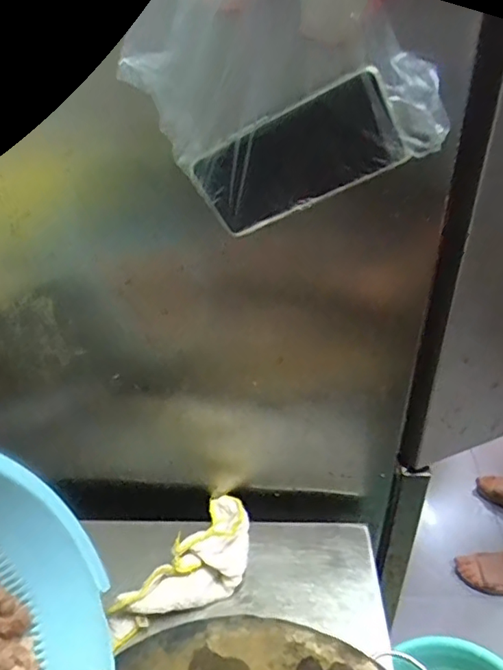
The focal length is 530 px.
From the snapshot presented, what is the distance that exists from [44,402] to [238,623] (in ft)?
1.075

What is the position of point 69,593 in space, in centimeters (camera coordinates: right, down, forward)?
(-17.5, 24.8, 51.2)

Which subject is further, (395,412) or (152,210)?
(395,412)

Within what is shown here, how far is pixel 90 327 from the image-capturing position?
568 mm

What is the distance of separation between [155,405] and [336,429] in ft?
0.712

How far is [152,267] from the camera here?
520 mm

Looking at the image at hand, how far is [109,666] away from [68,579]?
8.6 centimetres

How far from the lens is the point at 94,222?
19.83 inches

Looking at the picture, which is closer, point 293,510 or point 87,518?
point 87,518

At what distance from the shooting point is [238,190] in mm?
436

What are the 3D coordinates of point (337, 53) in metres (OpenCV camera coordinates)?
(0.061, -0.199, 0.377)

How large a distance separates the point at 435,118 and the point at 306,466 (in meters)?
0.444

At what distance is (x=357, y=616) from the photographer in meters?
0.598

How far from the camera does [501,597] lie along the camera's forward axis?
137.9 centimetres

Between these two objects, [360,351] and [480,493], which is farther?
[480,493]

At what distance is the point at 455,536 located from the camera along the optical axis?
1.542 m

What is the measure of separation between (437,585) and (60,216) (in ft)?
4.520

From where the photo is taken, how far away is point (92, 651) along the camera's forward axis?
501 millimetres

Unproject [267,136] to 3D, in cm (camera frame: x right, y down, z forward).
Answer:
(1.2, -15.1, 40.6)

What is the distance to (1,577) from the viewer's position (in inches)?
20.46

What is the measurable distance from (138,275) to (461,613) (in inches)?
52.37

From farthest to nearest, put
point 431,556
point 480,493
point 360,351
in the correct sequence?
point 480,493, point 431,556, point 360,351

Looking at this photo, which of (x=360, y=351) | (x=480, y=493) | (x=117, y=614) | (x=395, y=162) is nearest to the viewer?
(x=395, y=162)
